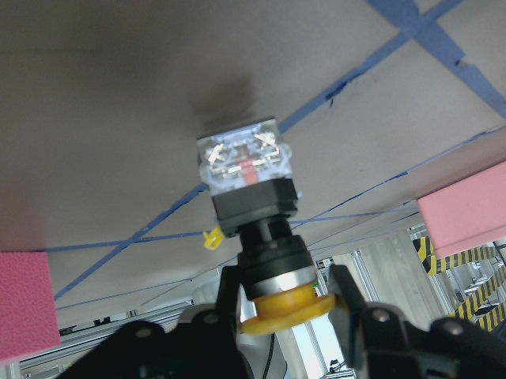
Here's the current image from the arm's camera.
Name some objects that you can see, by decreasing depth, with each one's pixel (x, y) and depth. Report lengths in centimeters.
- pink block: [470, 212], 56.1 cm
- pink block: [28, 326], 21.0 cm
- small yellow plastic part: [213, 239], 20.3 cm
- small yellow plastic part: [297, 305], 13.6 cm

